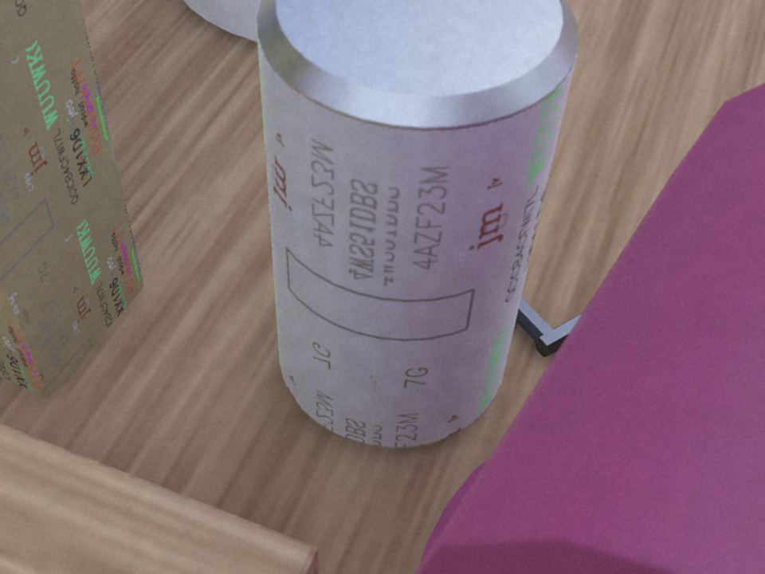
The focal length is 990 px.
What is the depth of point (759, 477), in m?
0.103
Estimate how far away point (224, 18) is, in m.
0.383
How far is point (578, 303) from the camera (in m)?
0.310
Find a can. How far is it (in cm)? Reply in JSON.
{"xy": [406, 199], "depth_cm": 19.6}
